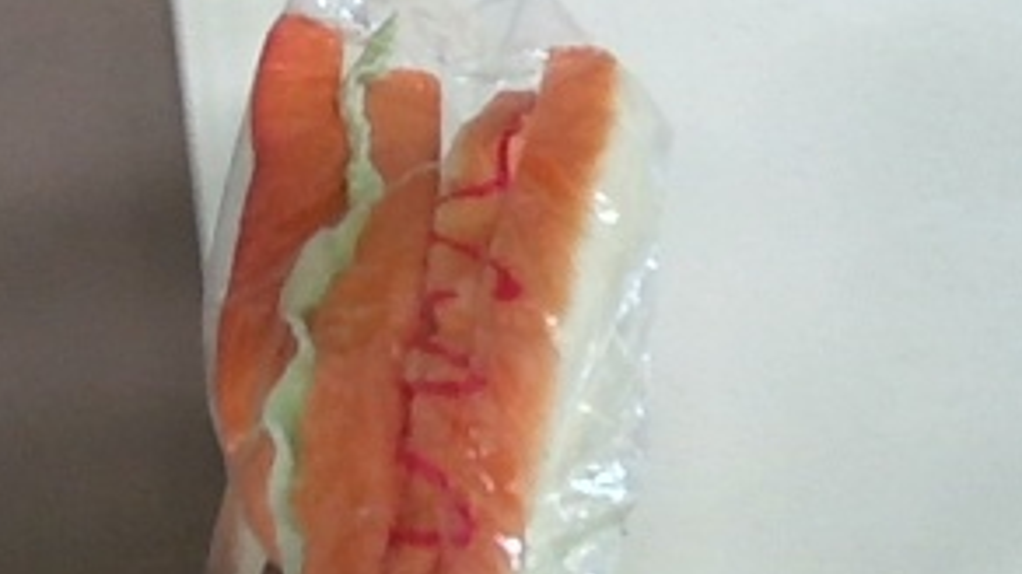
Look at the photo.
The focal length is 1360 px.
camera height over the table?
about 14.0 in
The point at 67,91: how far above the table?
about 0.0 in
